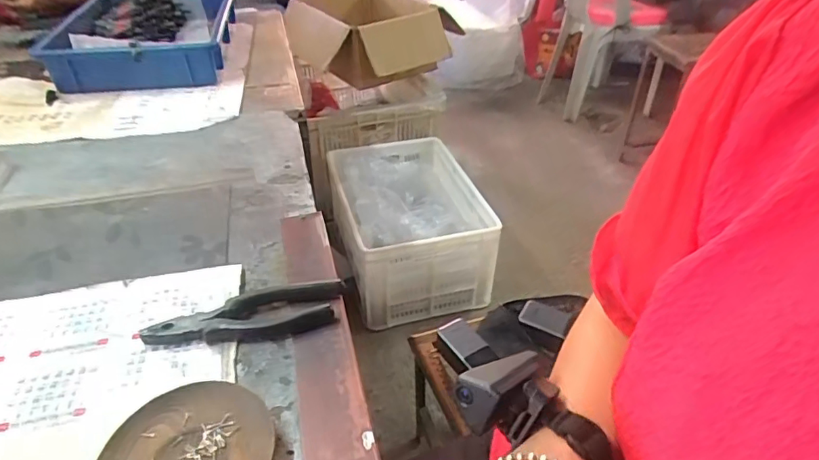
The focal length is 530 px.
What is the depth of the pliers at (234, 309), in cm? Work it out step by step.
Edges: (138, 333), (330, 306)
Real size across the line of sight ≈ 17.1 cm
Size in pixels = √((330 − 138)² + (333 − 306)²) = 194 px
Depth = focal length × real size ÷ size in pixels = 530 × 17.1 ÷ 194 = 46.7 cm
